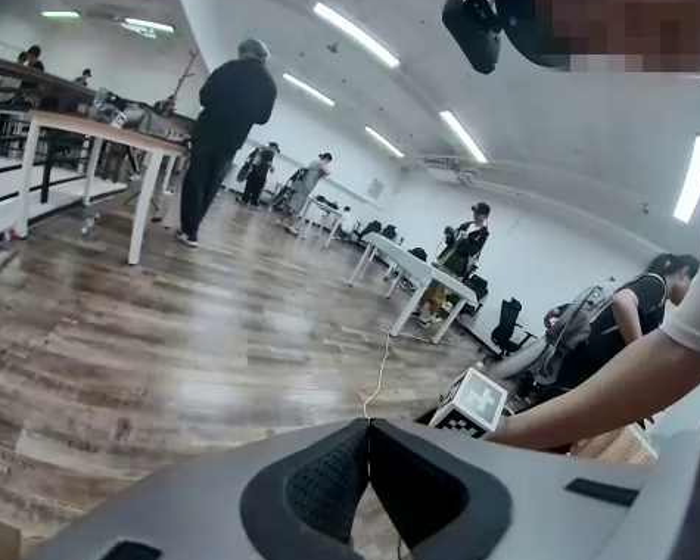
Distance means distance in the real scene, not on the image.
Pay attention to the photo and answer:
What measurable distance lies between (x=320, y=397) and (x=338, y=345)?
0.53 meters

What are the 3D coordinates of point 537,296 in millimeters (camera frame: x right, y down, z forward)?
(3207, 207, 3100)

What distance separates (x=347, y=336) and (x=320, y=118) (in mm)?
6487

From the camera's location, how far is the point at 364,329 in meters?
1.96

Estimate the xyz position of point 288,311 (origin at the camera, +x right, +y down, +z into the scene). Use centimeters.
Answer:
(-45.5, 22.6, 159.9)

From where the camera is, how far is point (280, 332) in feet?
4.34

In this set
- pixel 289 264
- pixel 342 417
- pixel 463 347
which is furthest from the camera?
pixel 463 347

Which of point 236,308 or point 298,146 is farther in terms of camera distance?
point 298,146

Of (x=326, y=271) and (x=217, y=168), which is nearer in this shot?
(x=217, y=168)

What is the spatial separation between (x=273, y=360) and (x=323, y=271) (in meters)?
2.00

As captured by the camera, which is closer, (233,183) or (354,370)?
(354,370)

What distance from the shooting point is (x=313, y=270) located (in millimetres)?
2851

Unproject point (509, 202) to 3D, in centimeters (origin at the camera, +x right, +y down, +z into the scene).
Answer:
(334.0, -175.3, 404.9)

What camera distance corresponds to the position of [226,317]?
46.94 inches

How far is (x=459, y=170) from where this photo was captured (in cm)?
469.7

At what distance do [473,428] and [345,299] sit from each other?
223.2cm

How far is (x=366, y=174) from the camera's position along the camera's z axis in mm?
6598

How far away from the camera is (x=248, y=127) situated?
1.59 meters

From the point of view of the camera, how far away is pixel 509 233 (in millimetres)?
3880

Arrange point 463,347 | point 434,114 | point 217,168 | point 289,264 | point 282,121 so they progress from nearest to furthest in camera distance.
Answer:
point 217,168 → point 289,264 → point 463,347 → point 434,114 → point 282,121

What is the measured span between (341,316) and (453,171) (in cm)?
476.1

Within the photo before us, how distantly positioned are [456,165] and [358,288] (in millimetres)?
3995

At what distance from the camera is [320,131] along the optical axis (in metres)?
5.88
